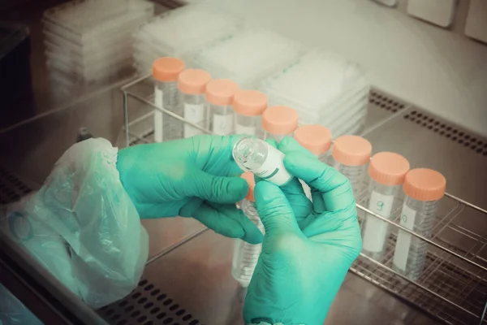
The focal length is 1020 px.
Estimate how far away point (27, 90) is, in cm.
103.5
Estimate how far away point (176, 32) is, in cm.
104.8
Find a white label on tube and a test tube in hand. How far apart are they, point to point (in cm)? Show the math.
White label on tube: at (404, 238), depth ≈ 86.8 cm
Test tube in hand: at (243, 248), depth ≈ 88.1 cm
Gap in the image plane ≈ 13.7 cm
Depth gap = 88.1 - 86.8 = 1.3 cm
Distance = √(gap in the image plane² + depth gap²) = √(13.7² + 1.3²) = 13.8 cm
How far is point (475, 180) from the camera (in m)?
0.966
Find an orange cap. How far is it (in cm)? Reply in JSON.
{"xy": [388, 168], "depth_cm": 85.6}
